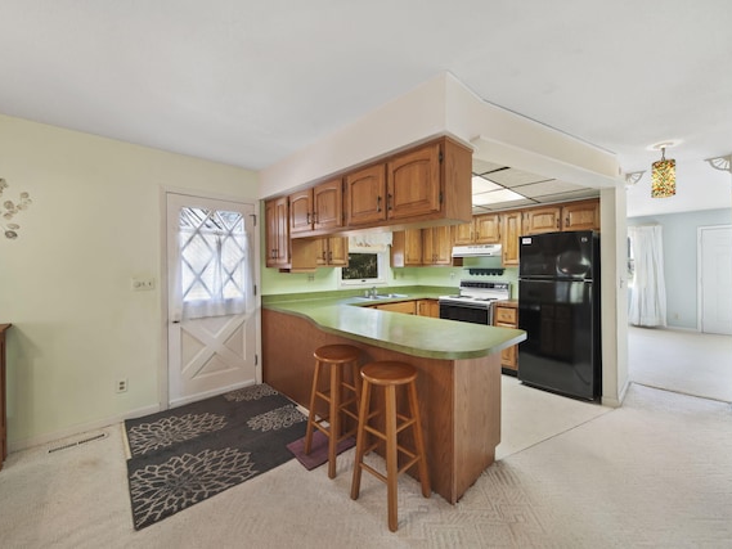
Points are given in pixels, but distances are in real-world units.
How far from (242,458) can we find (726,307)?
27.0 ft

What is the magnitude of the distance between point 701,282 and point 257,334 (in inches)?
312

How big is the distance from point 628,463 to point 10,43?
4.31 m

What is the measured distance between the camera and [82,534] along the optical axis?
65.6 inches

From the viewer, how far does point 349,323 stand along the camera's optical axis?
2452 mm

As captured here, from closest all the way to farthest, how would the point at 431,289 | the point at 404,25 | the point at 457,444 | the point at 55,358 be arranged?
1. the point at 404,25
2. the point at 457,444
3. the point at 55,358
4. the point at 431,289

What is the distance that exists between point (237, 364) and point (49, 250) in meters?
1.85

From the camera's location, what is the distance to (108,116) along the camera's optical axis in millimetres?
2367

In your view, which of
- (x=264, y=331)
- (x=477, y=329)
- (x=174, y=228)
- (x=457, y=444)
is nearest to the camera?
(x=457, y=444)

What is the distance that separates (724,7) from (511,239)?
10.1 ft

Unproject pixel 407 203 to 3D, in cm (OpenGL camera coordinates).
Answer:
(28, 48, -213)

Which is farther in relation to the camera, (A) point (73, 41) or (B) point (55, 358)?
(B) point (55, 358)

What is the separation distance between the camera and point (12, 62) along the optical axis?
5.81 feet

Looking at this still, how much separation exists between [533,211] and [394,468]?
3.63 metres

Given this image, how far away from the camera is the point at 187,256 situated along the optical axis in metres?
3.18

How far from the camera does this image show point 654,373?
3.87 m

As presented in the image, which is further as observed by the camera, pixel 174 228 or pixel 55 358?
pixel 174 228

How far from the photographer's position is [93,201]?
2710mm

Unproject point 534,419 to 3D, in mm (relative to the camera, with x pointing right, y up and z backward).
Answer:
(1505, -1291, -2767)

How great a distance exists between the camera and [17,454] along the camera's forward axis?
237cm

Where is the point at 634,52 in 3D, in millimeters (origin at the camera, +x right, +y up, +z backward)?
(1344, 1110, -1532)

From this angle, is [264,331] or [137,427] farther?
[264,331]

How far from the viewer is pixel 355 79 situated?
185 centimetres
